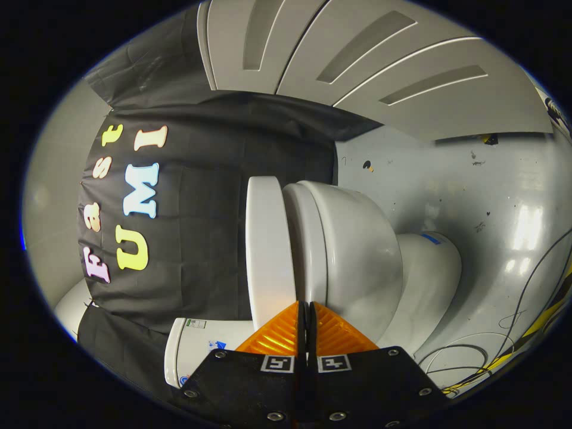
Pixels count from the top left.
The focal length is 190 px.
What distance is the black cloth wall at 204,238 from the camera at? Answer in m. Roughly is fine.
1.08 m.

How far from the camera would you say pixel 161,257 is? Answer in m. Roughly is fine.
1.00 m.

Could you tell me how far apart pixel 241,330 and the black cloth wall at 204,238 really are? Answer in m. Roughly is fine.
0.74 m.

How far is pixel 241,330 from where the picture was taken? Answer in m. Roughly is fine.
0.47 m.

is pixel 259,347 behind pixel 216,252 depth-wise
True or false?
False.

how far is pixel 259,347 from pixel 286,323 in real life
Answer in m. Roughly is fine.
0.03 m.

